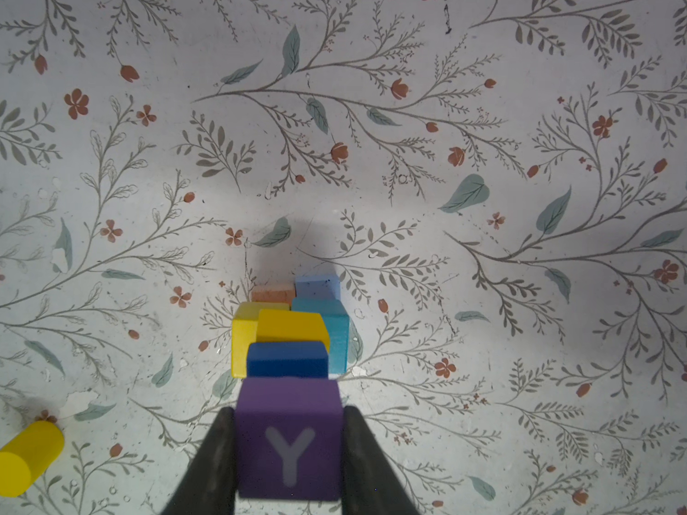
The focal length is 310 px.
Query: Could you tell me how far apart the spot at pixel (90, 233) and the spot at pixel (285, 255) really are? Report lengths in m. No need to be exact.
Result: 0.13 m.
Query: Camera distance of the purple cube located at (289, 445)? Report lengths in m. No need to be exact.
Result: 0.09 m.
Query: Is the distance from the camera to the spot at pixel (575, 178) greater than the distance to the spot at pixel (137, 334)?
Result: Yes.
